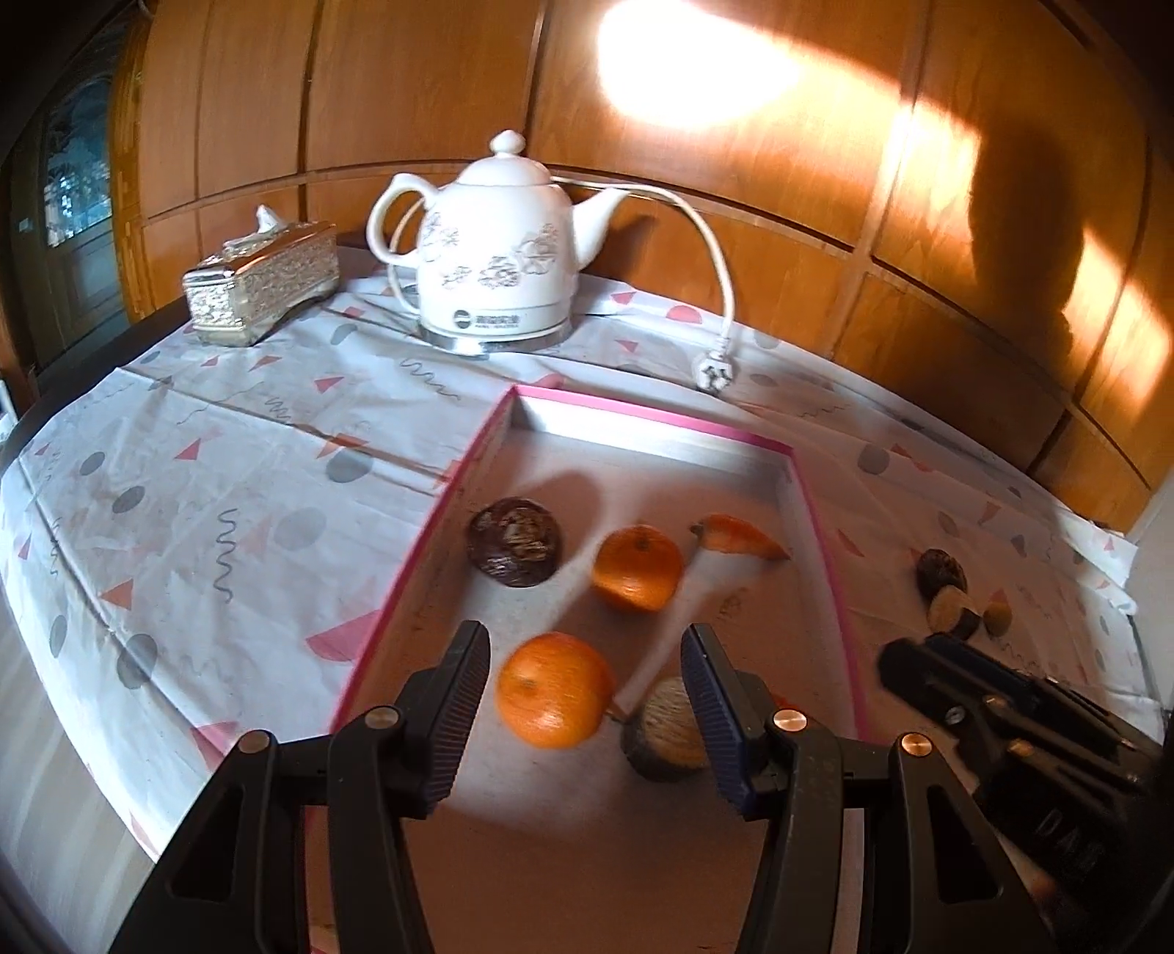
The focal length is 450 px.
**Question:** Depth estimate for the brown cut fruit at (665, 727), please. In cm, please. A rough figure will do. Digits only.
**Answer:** 14

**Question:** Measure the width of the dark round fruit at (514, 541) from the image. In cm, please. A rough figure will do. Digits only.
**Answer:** 4

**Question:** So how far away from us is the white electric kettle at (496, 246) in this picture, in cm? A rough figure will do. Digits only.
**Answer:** 31

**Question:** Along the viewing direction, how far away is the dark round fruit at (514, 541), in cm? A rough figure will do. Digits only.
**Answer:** 19

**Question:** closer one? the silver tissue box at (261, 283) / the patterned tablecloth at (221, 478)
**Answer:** patterned tablecloth

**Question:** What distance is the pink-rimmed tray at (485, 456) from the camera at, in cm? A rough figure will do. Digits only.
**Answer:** 25

